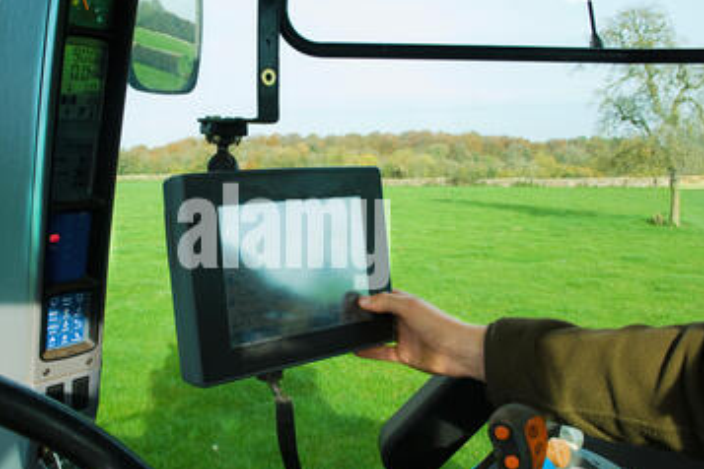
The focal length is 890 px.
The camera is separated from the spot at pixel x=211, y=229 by 99.3 centimetres.
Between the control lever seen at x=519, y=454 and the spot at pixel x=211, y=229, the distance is 46.0 centimetres.
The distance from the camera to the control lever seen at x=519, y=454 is 107.2 centimetres.
